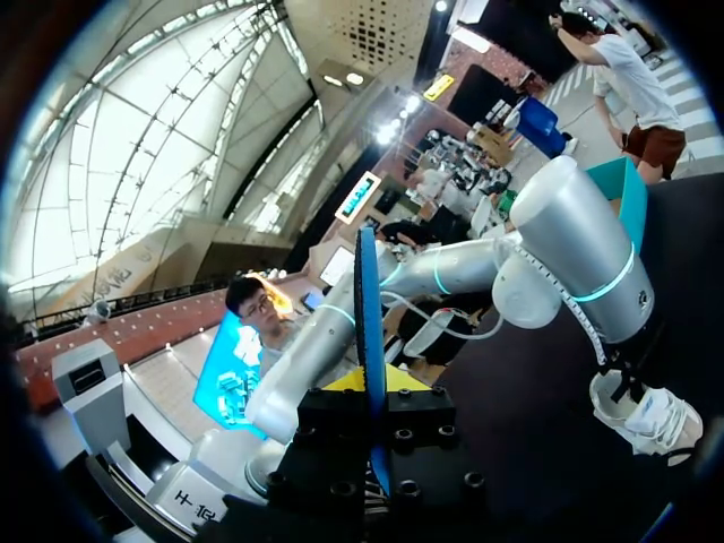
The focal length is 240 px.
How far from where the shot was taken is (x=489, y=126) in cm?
470.6

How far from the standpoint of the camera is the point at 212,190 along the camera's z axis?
410.0 cm

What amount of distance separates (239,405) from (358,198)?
6.836 metres

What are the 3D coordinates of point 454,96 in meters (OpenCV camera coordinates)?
(2.013, -4.795, 4.703)

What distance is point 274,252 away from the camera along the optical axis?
734.0cm

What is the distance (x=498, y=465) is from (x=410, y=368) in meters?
1.819

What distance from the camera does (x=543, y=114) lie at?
1.843 m

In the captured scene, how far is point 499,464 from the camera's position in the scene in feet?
1.256

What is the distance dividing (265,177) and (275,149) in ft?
2.580

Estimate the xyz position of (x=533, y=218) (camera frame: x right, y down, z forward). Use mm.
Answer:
(126, -48, 159)

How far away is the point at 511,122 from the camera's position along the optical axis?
223.7 centimetres

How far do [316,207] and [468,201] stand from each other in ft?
17.364

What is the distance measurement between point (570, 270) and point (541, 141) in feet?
10.762

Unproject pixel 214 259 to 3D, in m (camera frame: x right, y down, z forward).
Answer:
(-4.131, -0.473, 4.990)

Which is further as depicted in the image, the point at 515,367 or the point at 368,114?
the point at 368,114

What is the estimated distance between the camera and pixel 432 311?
1529mm

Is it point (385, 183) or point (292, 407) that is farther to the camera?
point (385, 183)

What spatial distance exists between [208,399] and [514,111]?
14.265 ft

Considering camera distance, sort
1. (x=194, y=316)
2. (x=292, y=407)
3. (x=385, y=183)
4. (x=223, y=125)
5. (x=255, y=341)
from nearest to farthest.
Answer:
(x=292, y=407), (x=255, y=341), (x=194, y=316), (x=223, y=125), (x=385, y=183)

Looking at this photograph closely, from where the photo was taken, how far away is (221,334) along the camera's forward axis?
48.91 inches

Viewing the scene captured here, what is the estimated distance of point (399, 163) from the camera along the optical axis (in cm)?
658.1

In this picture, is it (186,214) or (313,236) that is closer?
(186,214)

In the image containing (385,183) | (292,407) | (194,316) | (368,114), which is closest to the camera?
(292,407)
